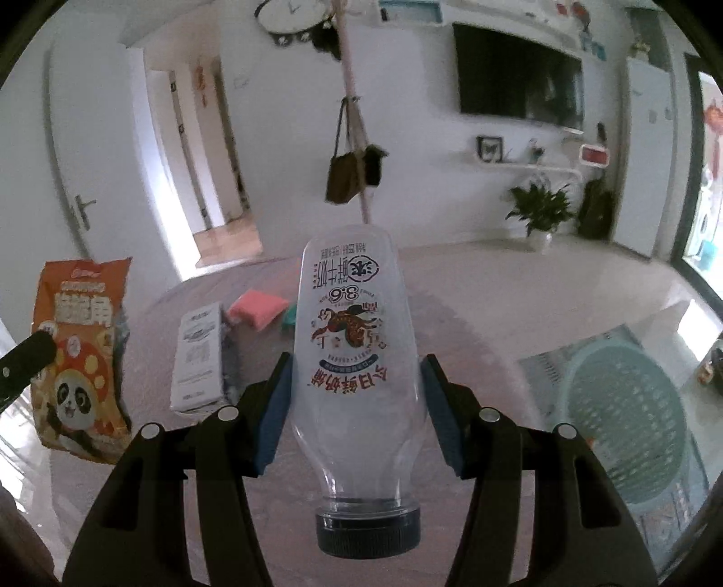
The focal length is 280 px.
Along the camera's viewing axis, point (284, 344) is 26.5 centimetres out.
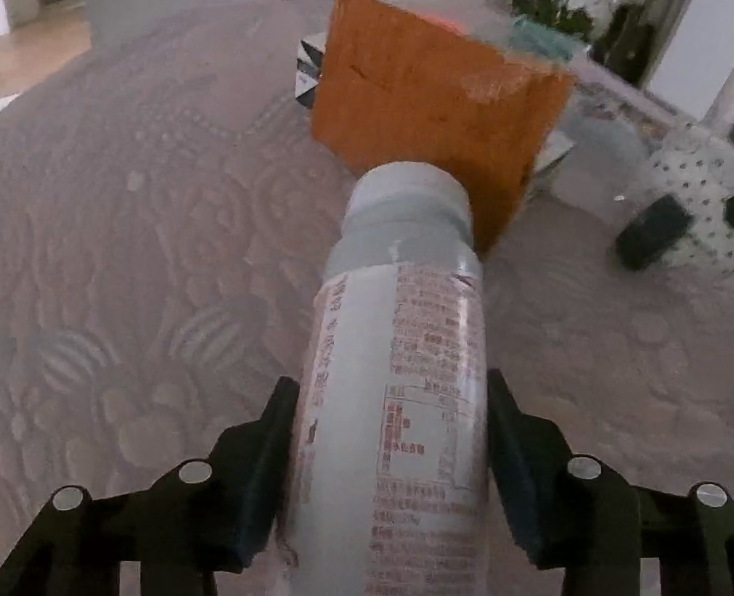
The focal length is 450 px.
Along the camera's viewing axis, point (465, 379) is 9.5 centimetres out.
